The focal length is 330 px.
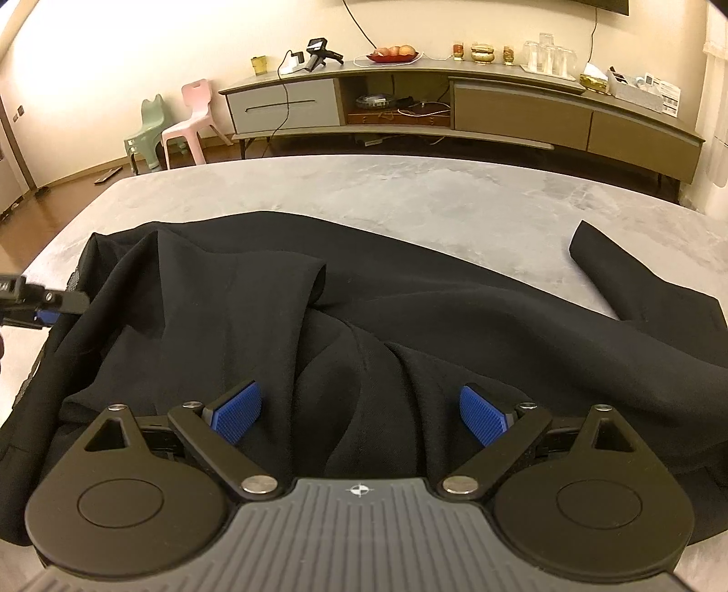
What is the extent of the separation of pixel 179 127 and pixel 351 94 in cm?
111.6

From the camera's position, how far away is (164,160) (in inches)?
76.89

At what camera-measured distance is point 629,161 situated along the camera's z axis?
970mm

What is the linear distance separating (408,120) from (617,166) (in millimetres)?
976

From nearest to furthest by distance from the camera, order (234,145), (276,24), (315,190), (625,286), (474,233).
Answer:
(625,286) → (474,233) → (315,190) → (276,24) → (234,145)

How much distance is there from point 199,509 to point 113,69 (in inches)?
118.15

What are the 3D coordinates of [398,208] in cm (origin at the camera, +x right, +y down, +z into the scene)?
(4.1, -9.7, 33.4)

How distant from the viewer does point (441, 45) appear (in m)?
1.218

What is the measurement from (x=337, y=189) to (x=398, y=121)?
1135 millimetres

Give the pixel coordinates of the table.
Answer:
[410,196]

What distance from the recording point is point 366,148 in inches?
60.64

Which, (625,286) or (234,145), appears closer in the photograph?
(625,286)

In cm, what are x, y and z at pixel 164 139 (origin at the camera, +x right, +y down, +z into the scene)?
(-120.5, -102.4, 168.4)

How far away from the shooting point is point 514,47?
3.611ft

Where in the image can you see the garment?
(410,319)

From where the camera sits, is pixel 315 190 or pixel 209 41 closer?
pixel 315 190

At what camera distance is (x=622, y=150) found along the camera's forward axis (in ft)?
3.128

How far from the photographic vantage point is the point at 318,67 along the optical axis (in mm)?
1285

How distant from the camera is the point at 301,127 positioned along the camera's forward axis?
4.620 feet
